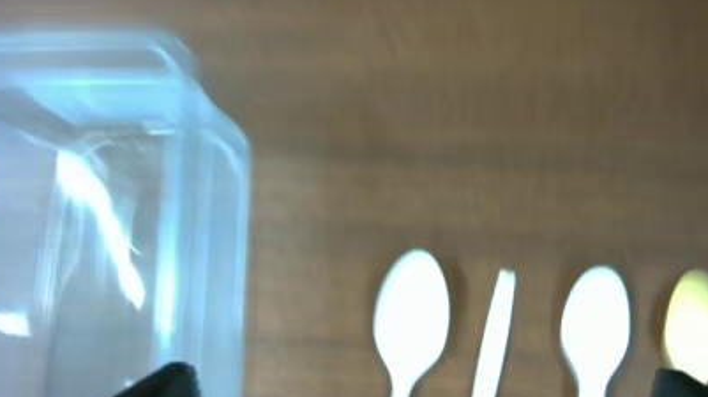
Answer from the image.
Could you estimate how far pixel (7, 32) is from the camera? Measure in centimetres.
36.9 centimetres.
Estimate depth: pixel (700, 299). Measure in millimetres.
266 millimetres.
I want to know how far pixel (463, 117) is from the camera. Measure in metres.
0.313 metres.
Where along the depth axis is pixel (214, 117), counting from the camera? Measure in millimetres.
337 millimetres.
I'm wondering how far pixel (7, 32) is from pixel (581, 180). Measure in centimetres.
35.0 centimetres.
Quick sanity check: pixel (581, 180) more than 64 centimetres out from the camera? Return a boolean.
False
